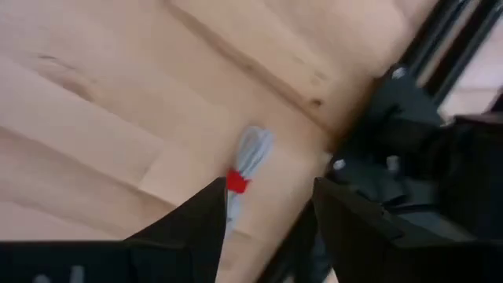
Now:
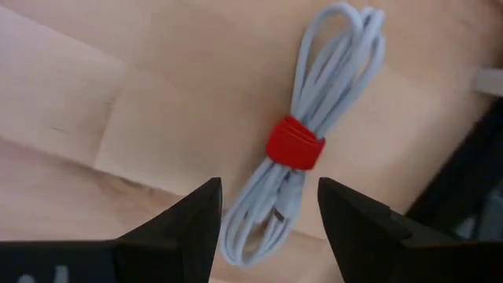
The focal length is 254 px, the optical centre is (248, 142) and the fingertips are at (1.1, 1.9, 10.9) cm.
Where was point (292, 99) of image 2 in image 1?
[236, 160]
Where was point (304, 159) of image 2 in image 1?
[240, 188]
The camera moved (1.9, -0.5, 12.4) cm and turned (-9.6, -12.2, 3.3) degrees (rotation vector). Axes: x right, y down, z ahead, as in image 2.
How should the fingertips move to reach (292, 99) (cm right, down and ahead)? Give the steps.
Match in image 1: (236, 160)
Lens distortion: small, but there's too little parallax to triangulate reliably
Estimated depth ≈ 10.5 cm
Right of the camera = (x - centre x) · depth / focal length = (292 - 248) · 10.5 / 254 = 1.8 cm
Down from the camera = (y - centre y) · depth / focal length = (99 - 142) · 10.5 / 254 = -1.8 cm
Offset = (right, down, depth) - fingertips = (1.8, -1.8, 10.5) - (1.1, 1.9, 10.9) = (0.7, -3.7, -0.4) cm
Is that point where the fingertips would close? no
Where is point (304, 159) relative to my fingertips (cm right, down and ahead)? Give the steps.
Match in image 1: (240, 188)
Lens distortion: small
With the camera's turn undone = (240, 188) rotated by (9.6, 12.2, -3.3) degrees = (296, 144)
Parallax in y = 144 - 159 = -15 px
Pixels from centre = 144 - 142 = 2 px
Depth = (focal length · move down - pixels from centre · move ahead) / parallax = (254 · (-0.5) - 2 · 12.4) / (-15) = (-127 - 24.8) / (-15) = -151.8 / (-15) = 10.1 cm
Right of the camera = (x - centre x) · depth / focal length = (304 - 248) · 10.1 / 254 = 2.2 cm
Down from the camera = (y - centre y) · depth / focal length = (159 - 142) · 10.1 / 254 = 0.7 cm
Offset = (right, down, depth) - fingertips = (2.2, 0.7, 10.1) - (1.1, 1.9, 10.9) = (1.1, -1.2, -0.8) cm
Is that point where the fingertips would close? maybe
